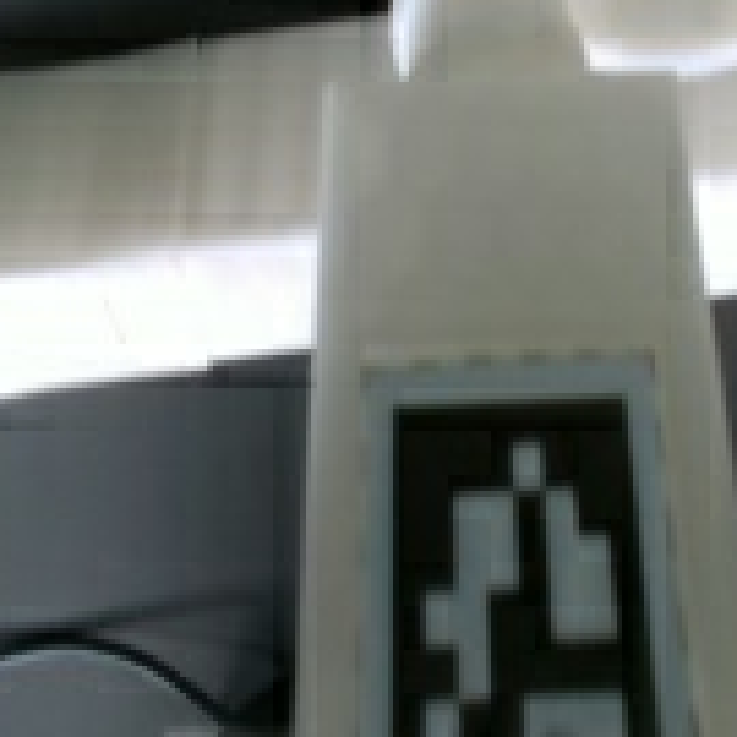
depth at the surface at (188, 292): 16.5 centimetres.
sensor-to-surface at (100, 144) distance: 17.2 centimetres.
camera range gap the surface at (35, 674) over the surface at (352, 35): 15.9 centimetres.
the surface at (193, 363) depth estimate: 17.6 centimetres.
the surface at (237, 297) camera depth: 16.6 centimetres.
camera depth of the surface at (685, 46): 13.3 centimetres.
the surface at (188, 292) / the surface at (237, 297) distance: 0.9 centimetres.
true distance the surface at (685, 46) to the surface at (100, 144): 10.9 centimetres.
